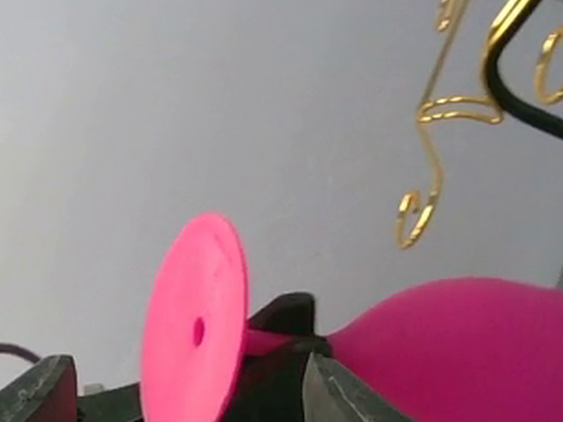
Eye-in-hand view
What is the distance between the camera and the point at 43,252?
84.1 centimeters
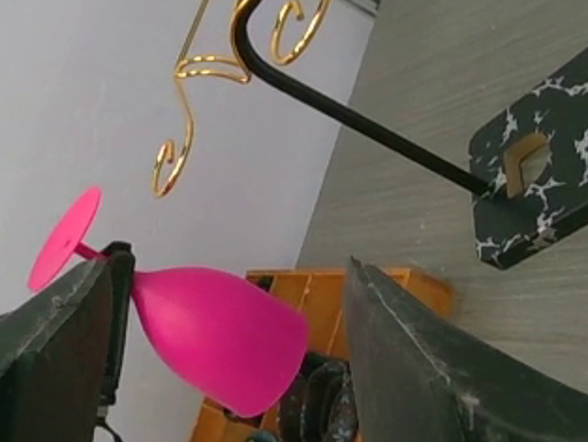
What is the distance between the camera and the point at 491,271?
61.4 centimeters
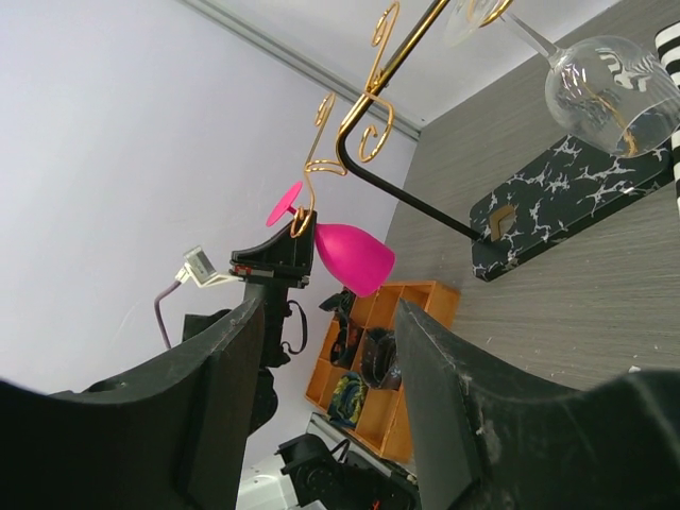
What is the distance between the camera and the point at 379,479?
60.1 centimeters
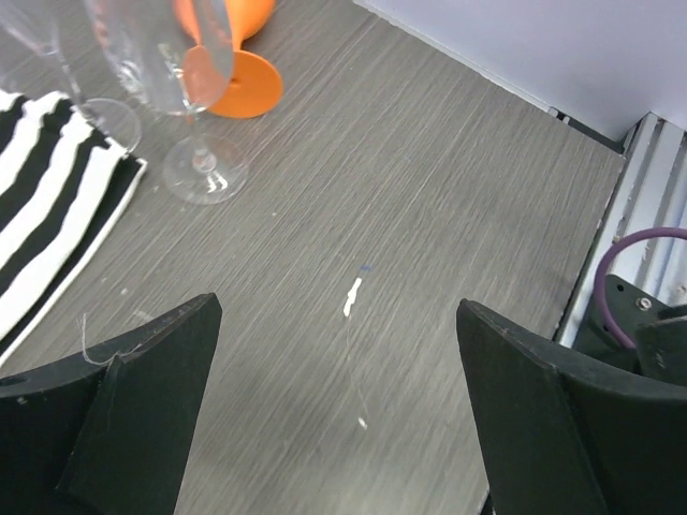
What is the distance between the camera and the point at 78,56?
37.4 centimeters
